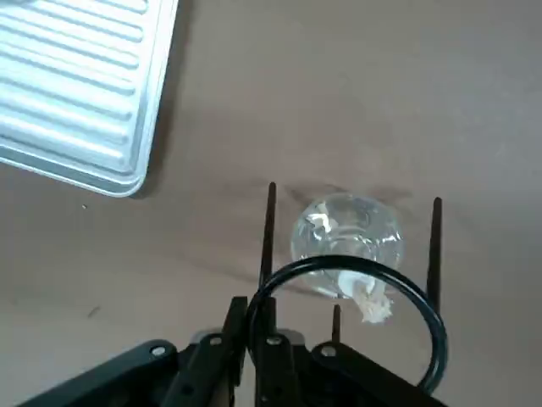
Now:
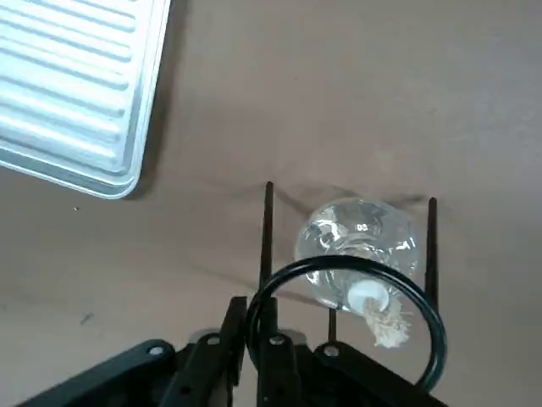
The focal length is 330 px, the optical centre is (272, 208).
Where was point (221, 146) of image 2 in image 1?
[222, 147]
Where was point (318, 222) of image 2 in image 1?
[311, 216]
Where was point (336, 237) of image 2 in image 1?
[328, 230]
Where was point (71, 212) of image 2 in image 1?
[80, 210]
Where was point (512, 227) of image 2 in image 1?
[492, 221]
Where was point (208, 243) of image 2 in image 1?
[210, 239]
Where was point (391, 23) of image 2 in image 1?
[378, 34]
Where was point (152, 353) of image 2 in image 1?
on the gripper
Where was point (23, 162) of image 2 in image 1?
[35, 163]
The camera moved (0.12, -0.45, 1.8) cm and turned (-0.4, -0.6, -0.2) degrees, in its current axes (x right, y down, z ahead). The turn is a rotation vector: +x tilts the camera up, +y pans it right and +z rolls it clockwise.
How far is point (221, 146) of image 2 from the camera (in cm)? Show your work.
Same point in image 1: (222, 147)
Lens distortion: small
Without the rotation = (222, 147) rotated by (0.4, 0.6, 0.2) degrees = (226, 145)
Parallax in x = 226 - 221 = 5 px, too small to triangulate
Estimated depth ≈ 24.7 cm
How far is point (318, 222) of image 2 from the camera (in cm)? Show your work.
Same point in image 1: (311, 216)
Lens distortion: small
Without the rotation = (311, 216) rotated by (0.4, 0.6, 0.2) degrees = (314, 214)
Parallax in y = 214 - 222 = -8 px, too small to triangulate
Estimated depth ≈ 22.3 cm
